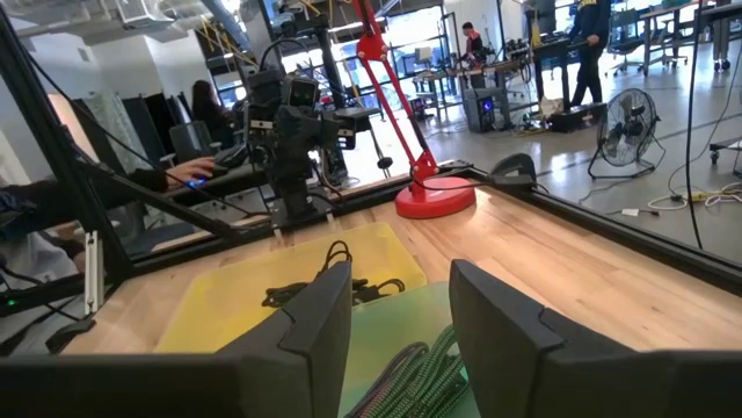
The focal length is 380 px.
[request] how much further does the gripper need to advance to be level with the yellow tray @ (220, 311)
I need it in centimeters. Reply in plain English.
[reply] Around 30.7 cm to go.
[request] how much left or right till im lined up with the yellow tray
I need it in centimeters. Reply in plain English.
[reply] Probably 19.9 cm to the left.
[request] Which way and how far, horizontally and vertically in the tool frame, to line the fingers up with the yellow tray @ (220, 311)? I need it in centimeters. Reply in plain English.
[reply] Go 19.9 cm to the left and 23.3 cm down.
